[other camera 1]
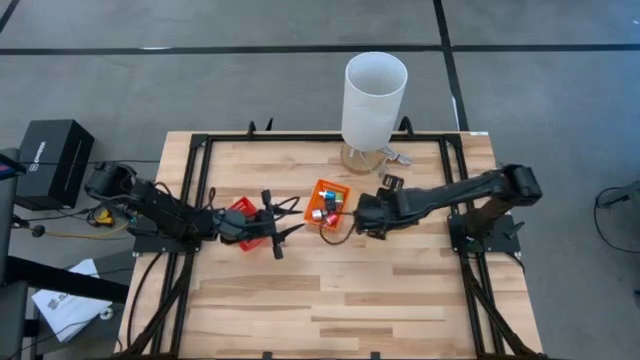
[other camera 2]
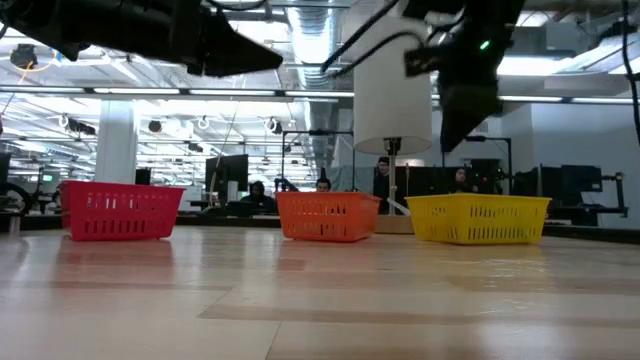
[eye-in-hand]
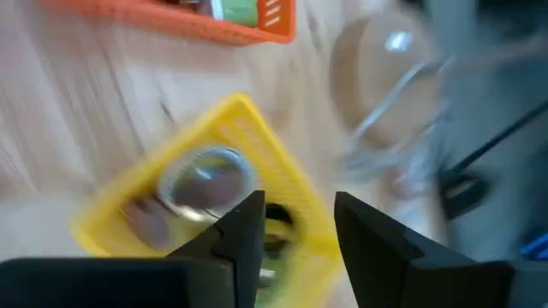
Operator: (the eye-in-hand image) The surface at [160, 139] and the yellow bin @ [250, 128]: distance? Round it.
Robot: The actual distance between the surface at [160, 139] and the yellow bin @ [250, 128] is close to 7cm.
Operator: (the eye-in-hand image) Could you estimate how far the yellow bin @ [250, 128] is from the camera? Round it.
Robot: The yellow bin @ [250, 128] is at a depth of 18cm.
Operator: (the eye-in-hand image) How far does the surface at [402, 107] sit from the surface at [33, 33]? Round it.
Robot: The real-world distance between the surface at [33, 33] and the surface at [402, 107] is approximately 29cm.
